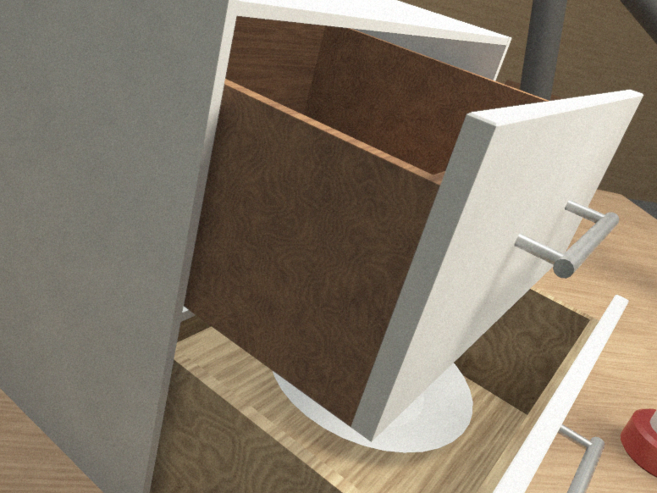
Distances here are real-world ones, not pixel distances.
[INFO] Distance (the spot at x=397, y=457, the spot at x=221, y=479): 19.8 cm
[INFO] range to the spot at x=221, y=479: 35.4 cm
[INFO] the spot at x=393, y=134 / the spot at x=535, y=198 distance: 30.9 cm
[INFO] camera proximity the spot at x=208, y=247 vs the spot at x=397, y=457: The spot at x=208, y=247
